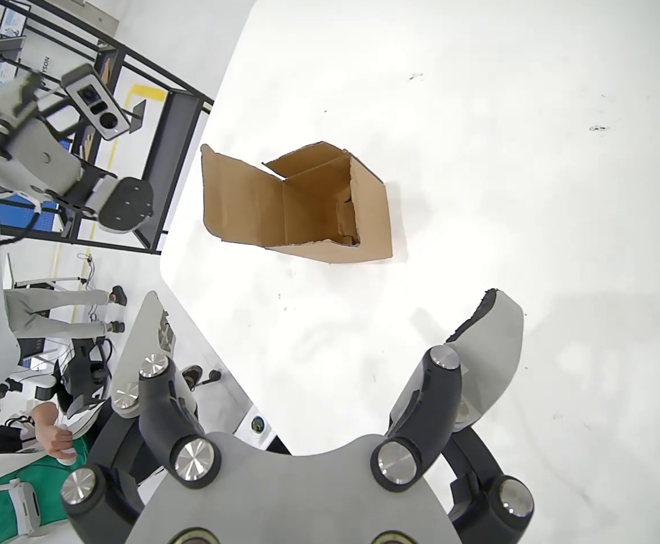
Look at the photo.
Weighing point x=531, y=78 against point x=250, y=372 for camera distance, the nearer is point x=531, y=78.
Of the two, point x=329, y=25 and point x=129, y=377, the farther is point x=329, y=25.
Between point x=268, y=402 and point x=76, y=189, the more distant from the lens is point x=268, y=402.
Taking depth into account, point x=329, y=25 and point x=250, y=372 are 0.519 m apart.
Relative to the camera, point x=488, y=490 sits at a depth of 0.074 m.
